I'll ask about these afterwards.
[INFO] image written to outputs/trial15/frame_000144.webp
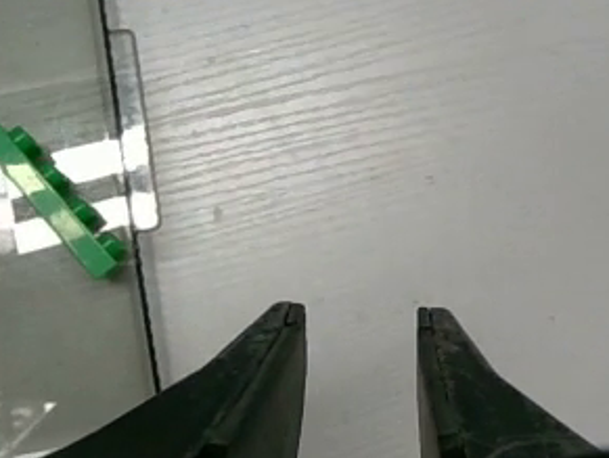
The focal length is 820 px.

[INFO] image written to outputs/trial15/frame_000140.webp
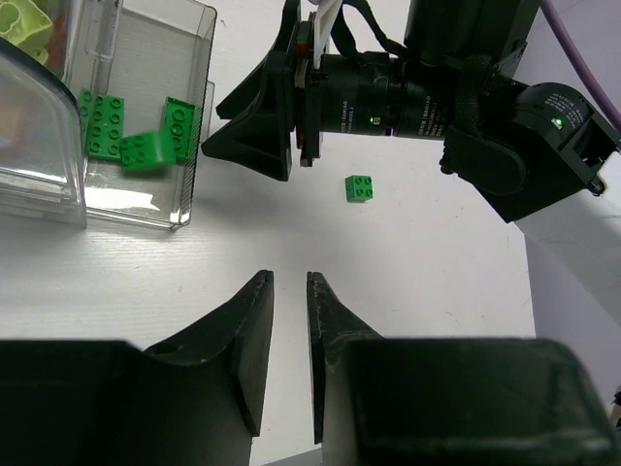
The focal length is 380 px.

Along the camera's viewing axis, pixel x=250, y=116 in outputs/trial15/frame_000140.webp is twenty-eight centimetres out.
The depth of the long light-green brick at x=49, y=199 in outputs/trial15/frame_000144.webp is thirty-two centimetres.
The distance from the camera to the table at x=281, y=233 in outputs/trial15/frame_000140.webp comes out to forty-eight centimetres.
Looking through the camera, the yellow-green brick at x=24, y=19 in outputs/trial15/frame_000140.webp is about twenty-four centimetres away.
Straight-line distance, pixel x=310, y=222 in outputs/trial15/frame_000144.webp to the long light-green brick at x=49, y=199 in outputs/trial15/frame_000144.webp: ten centimetres.
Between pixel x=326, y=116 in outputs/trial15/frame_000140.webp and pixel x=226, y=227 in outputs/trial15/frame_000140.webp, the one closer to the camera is pixel x=326, y=116 in outputs/trial15/frame_000140.webp.
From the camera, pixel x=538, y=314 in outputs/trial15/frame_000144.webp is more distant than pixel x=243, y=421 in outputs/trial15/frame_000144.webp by twenty-six centimetres.
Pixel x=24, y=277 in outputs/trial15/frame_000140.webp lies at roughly thirty-four centimetres from the camera.
